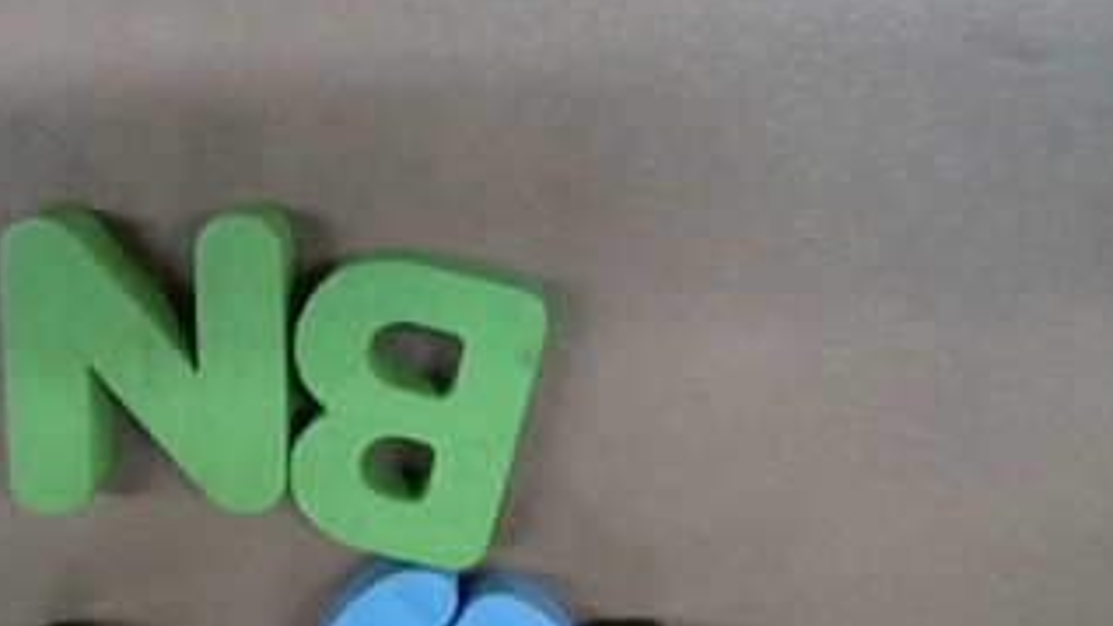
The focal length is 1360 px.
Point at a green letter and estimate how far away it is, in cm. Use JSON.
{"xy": [92, 337], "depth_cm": 13.9}
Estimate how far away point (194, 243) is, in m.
0.15
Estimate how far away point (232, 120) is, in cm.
14.4
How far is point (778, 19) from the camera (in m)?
0.14
